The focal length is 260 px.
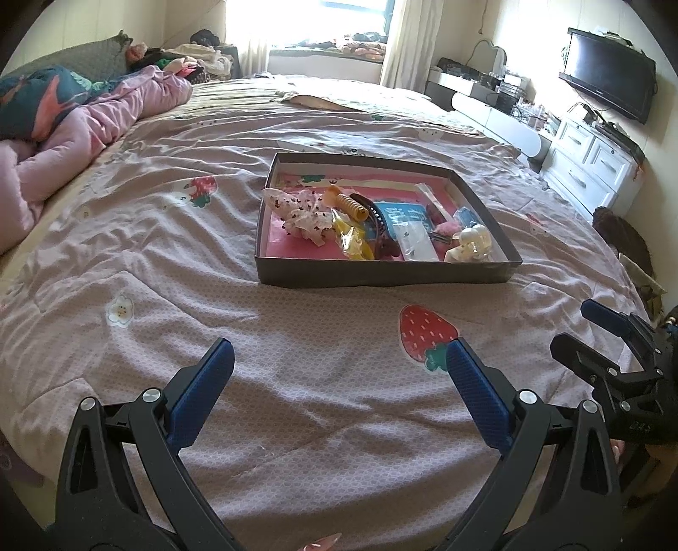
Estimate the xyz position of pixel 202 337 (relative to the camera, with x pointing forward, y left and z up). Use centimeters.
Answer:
(18.2, 10.7, -5.2)

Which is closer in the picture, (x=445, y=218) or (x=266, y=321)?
(x=266, y=321)

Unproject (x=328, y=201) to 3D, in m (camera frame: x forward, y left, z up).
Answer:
(0.308, 0.013, 0.083)

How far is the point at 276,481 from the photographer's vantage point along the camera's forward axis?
12.1 cm

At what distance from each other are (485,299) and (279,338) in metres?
0.219

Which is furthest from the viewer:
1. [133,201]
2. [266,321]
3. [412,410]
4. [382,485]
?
[133,201]

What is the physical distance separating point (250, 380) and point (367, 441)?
9.1 cm

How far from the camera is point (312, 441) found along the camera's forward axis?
5.74 inches

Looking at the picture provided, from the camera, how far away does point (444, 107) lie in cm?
204.6

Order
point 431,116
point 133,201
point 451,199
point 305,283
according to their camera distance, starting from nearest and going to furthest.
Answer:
point 305,283 < point 133,201 < point 451,199 < point 431,116

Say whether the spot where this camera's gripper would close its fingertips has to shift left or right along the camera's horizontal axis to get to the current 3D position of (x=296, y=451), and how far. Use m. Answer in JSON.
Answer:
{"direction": "left", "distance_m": 0.027}

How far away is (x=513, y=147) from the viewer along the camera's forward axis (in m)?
0.728

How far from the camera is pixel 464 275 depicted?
0.257 metres

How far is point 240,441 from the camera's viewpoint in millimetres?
137

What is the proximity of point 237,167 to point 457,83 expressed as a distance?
2391mm

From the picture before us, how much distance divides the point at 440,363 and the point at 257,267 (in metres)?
0.177

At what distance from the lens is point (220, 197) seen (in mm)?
314

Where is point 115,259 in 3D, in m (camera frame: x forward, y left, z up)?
(0.224, 0.261, 0.013)

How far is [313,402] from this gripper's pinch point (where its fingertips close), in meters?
0.066

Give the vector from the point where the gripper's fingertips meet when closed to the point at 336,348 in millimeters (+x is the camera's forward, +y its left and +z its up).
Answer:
(69, 1, -26)

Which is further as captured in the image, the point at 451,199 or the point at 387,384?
the point at 451,199

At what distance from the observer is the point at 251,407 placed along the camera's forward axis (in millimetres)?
154

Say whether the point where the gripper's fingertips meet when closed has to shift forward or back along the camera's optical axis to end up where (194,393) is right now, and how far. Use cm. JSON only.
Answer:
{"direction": "back", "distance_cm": 5.9}

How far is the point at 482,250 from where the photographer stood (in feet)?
0.833

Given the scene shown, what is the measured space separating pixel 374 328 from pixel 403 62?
289.5cm

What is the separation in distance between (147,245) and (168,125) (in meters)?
0.472
